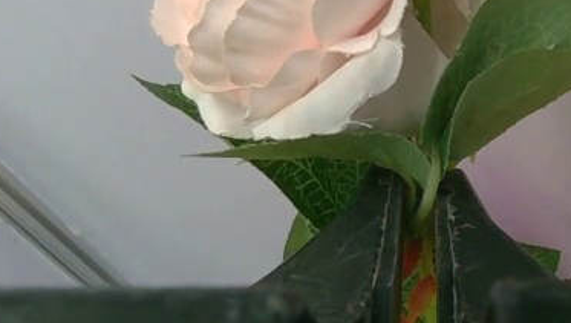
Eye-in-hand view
**Question:** the depth at the surface at (331,283) in cm? Just the number.
**Answer:** 8.4

**Question:** Depth reading at the surface at (28,193) in cm? Just the number.
**Answer:** 80.5

**Question:** Identify the one closer to the camera: the surface at (314,130) or the surface at (48,124).
**Answer:** surface at (314,130)

**Question:** please estimate depth for the surface at (84,147)
Use cm. Just the number.
**Answer:** 68.9

**Question:** Estimate the real-world distance between the surface at (84,147) and the surface at (331,283). Use cm. Just the number.
**Answer:** 63.6

**Question:** Camera distance of the surface at (323,68) in cm? Just the number.
**Answer:** 11.2

**Question:** I want to know how far the surface at (352,22) is from the camera. Use cm. Just the number.
**Answer:** 10.9

**Question:** The surface at (314,130) from the surface at (352,22), distance in cm? Just the number.
**Answer:** 1.9

